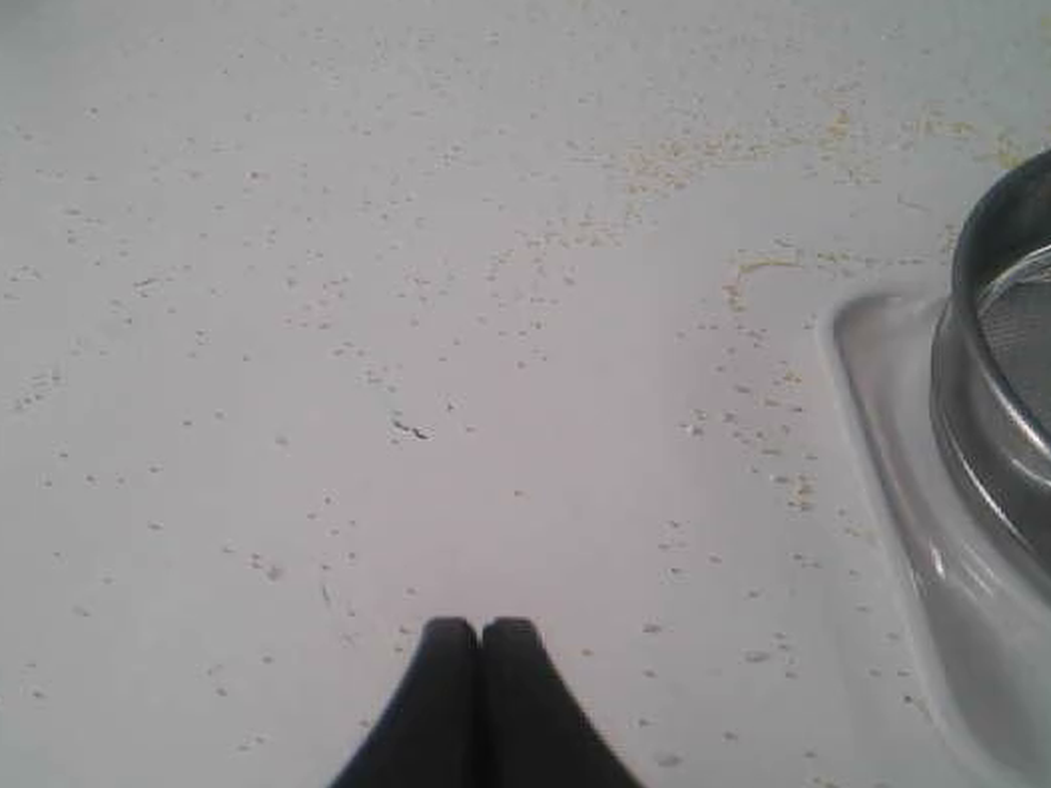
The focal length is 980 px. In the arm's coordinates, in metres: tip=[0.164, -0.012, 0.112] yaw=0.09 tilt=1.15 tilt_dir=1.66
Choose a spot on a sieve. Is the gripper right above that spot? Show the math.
Sieve: pixel (1004, 411)
Spot straight below the gripper: below the image
Offset right in the image ~ 0.134 m
Offset up in the image ~ 0.115 m
Image right, in the arm's axes = (cos(yaw), sin(yaw)) = (cos(0.09), sin(0.09)) = (0.996, 0.090)
Image up, in the arm's axes = (-sin(yaw), cos(yaw)) = (-0.090, 0.996)
Move = offset right * image right + offset up * image up = 0.134 * (0.996, 0.090) + 0.115 * (-0.090, 0.996) = (0.123, 0.127) m
New position = tip + move = (0.164, -0.012) + (0.123, 0.127) = (0.287, 0.115) m
Length of the move = sqrt(0.123**2 + 0.127**2) = 0.177 m
Lined up (within 0.02 m)? 0.177 >= 0.02, so no
